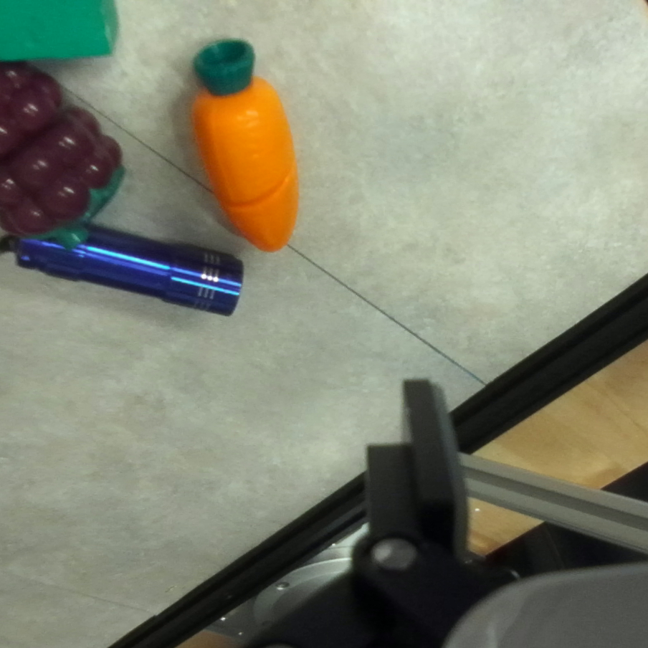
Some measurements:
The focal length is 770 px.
- Before I pick it up, is the carrot seen at x=241, y=127 wider than 20 millimetres? (yes/no)
- yes
- How far is the carrot seen at x=241, y=127 from me, looking through this camera, in millimetres?
- 265 millimetres
- Give me a length estimate for the carrot seen at x=241, y=127. (Unit: millimetres)
- 78 millimetres
